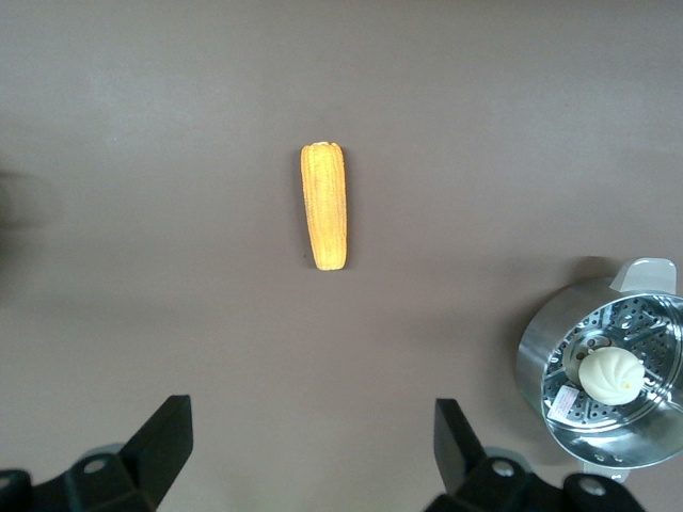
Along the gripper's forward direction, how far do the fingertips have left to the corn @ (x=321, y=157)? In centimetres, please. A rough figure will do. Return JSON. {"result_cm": 33}
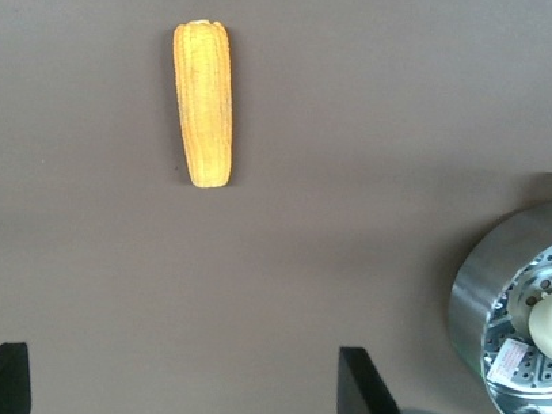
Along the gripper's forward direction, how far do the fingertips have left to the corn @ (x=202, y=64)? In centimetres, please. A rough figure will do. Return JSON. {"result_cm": 32}
